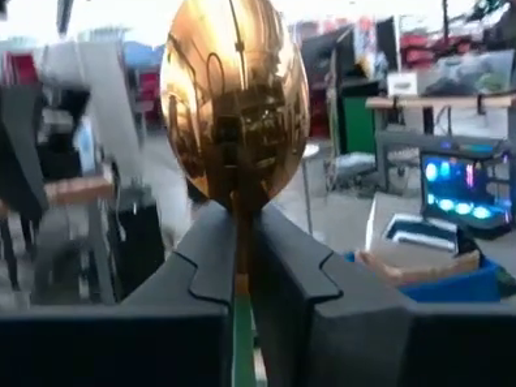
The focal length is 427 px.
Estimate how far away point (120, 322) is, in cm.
3.4
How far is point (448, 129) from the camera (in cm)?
331.9
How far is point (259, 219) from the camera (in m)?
0.09
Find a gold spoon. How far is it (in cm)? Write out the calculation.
Position in the image: (240, 88)
Edges: (177, 153), (307, 88)
Span in pixels = √((307 − 177)² + (153 − 88)²) = 145 px
Actual span ≈ 3.3 cm
Depth = focal length × actual span / span in pixels = 427 × 3.3 / 145 = 9.7 cm
